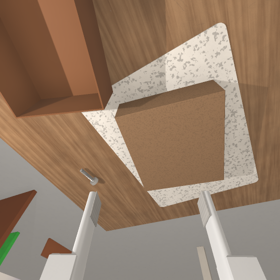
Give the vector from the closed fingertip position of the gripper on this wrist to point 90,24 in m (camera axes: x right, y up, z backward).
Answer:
(-0.064, 0.181, -0.059)

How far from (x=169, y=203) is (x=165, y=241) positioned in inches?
88.55

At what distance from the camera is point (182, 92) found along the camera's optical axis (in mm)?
243

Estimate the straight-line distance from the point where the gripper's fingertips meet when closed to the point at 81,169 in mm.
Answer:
281

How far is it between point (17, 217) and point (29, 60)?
1.759 meters

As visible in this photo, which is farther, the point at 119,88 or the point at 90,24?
the point at 119,88

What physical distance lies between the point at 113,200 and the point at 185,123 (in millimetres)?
319

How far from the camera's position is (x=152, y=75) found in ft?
0.824

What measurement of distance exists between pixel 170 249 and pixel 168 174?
2690 millimetres

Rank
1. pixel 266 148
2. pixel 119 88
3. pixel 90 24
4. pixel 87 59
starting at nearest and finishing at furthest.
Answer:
pixel 90 24, pixel 87 59, pixel 119 88, pixel 266 148

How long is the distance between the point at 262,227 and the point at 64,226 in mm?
2502

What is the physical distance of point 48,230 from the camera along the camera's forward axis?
2.238 m

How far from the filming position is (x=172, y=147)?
0.878 ft

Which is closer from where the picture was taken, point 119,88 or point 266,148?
point 119,88

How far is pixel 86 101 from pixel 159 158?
151 millimetres

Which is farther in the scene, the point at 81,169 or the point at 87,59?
the point at 81,169

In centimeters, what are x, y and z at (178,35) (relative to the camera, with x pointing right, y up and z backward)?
(5.2, 14.2, -22.1)

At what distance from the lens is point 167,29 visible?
8.57 inches

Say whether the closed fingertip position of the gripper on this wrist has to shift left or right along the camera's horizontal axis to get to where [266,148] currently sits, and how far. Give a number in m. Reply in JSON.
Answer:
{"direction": "right", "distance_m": 0.248}

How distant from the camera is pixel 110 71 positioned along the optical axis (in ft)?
0.828

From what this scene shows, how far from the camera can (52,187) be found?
5.496 feet

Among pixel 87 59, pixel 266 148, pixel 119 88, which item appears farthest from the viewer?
pixel 266 148

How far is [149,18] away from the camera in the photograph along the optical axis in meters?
0.212

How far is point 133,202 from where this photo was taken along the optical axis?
1.491ft

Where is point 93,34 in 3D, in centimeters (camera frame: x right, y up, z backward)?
(-5.6, 12.7, -19.6)

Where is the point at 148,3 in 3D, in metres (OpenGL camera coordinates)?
(0.010, 0.171, -0.203)
